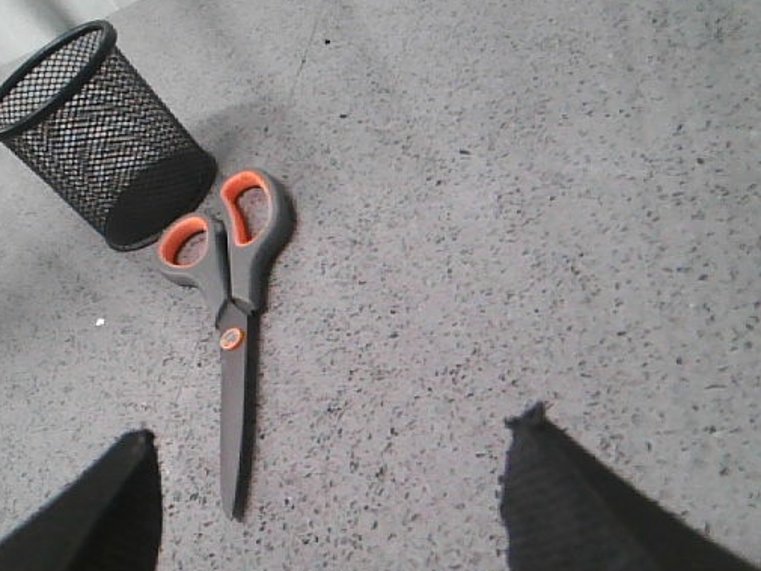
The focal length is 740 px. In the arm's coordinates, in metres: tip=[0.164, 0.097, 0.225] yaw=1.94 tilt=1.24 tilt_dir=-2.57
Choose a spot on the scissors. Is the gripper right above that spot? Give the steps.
Scissors: pixel (231, 268)
Where the gripper would land: below the picture
Offset right in the picture ≈ -0.109 m
Offset up in the picture ≈ 0.199 m
Picture right, in the arm's axes = (cos(yaw), sin(yaw)) = (cos(1.94), sin(1.94)) = (-0.361, 0.933)
Picture up, in the arm's axes = (-sin(yaw), cos(yaw)) = (-0.933, -0.361)
Move = offset right × picture right + offset up × picture up = -0.109 × (-0.361, 0.933) + 0.199 × (-0.933, -0.361) = (-0.146, -0.174) m
New position = tip + move = (0.164, 0.097) + (-0.146, -0.174) = (0.018, -0.077) m
Length of the move = √((-0.146)² + (-0.174)²) = 0.227 m
Lined up (within 0.02 m)? 0.227 ≥ 0.02, so no
